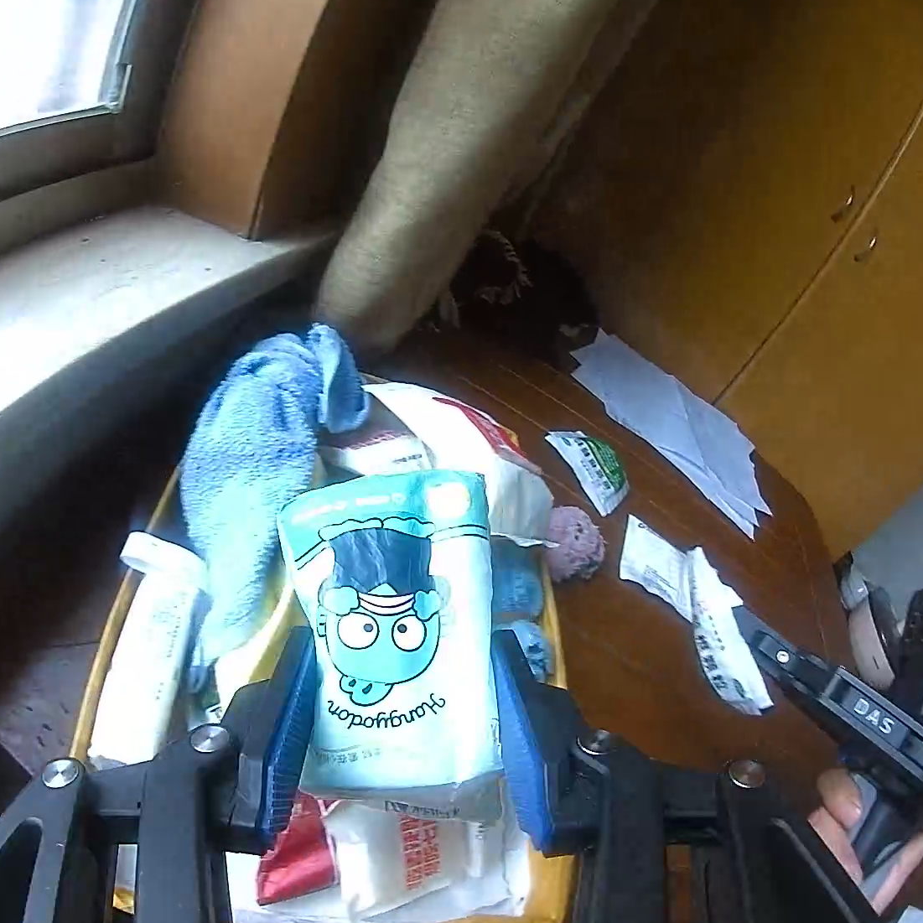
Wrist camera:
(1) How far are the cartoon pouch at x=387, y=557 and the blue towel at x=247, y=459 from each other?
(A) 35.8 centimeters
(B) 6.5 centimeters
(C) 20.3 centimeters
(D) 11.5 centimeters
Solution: D
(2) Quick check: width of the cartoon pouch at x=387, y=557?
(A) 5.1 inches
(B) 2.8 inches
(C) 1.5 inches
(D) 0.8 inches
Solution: C
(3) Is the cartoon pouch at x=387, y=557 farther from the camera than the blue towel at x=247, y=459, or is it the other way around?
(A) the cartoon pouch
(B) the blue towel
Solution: B
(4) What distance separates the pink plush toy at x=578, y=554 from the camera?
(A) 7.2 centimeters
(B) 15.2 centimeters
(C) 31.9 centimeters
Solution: C
